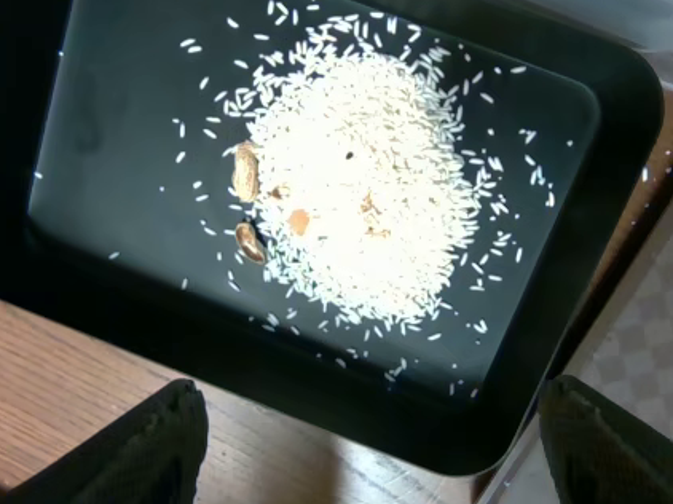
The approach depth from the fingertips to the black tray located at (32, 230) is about seventeen centimetres.
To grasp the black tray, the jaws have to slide left.
